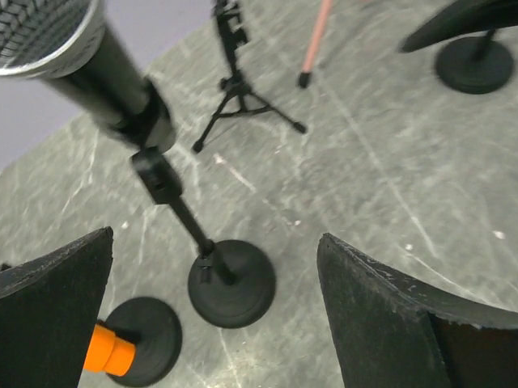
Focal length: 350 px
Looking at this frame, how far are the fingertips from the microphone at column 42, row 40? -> about 3.7 in
